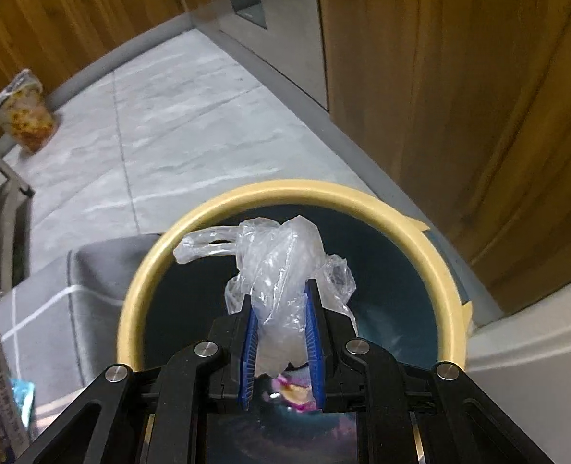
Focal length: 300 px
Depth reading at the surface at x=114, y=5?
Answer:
approx. 82 cm
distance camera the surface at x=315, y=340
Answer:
approx. 9 cm
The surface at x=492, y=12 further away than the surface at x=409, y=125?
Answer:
no
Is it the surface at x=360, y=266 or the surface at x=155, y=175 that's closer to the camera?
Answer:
the surface at x=360, y=266
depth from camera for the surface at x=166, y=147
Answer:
approx. 70 cm
